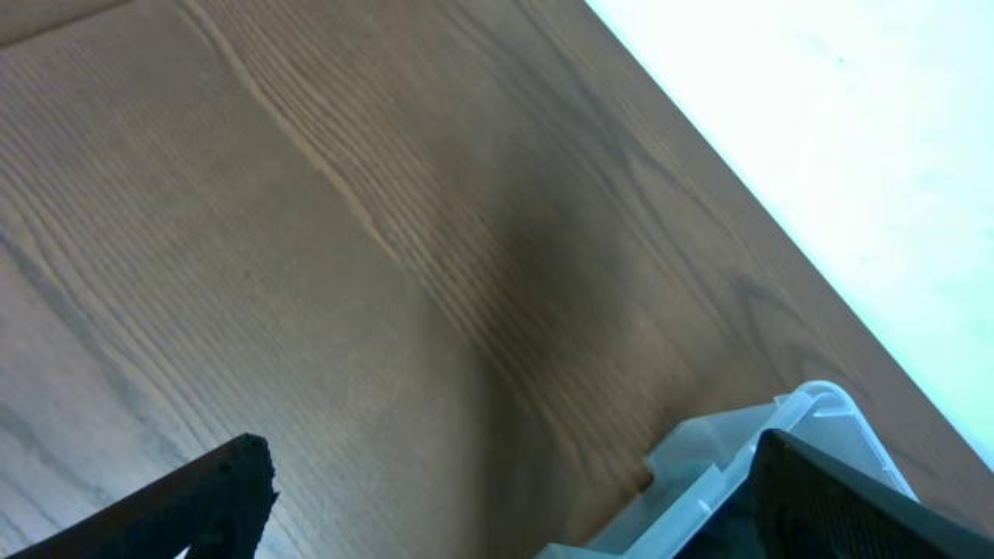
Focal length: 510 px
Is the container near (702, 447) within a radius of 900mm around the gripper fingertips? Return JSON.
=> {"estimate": true}
